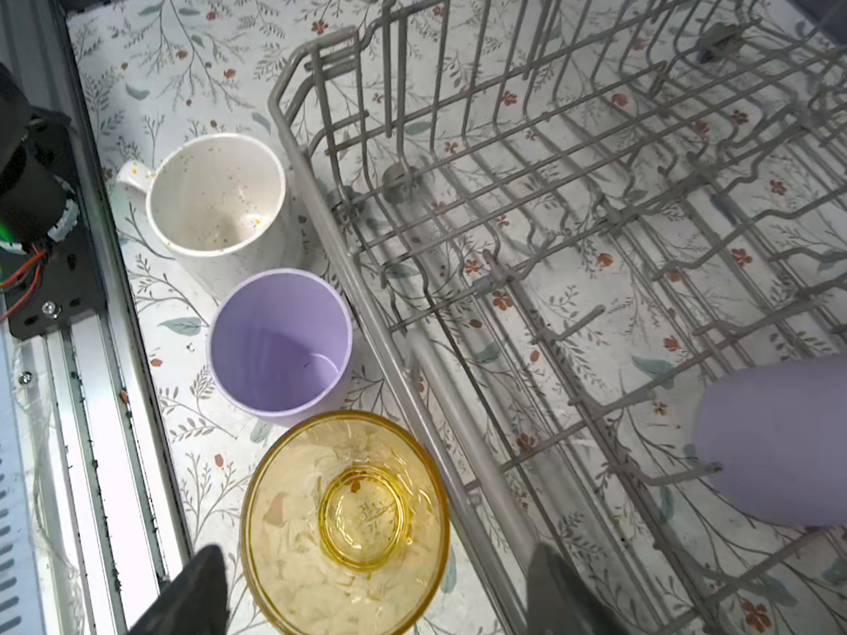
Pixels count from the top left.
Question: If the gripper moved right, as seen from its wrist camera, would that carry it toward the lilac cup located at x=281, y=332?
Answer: no

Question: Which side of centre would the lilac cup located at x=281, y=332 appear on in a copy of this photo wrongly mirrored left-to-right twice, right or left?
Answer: left

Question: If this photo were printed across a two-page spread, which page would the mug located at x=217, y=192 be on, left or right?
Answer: left

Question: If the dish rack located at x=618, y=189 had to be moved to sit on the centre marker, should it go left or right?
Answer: left

